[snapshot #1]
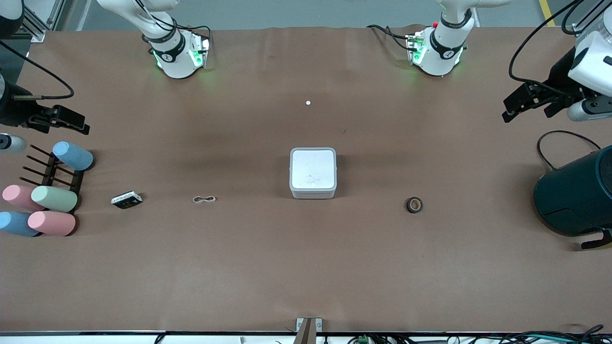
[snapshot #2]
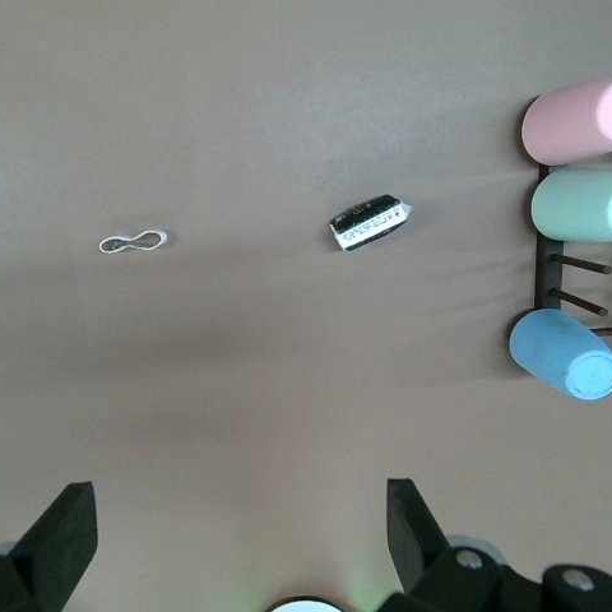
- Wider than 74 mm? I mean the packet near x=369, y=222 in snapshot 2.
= Nope
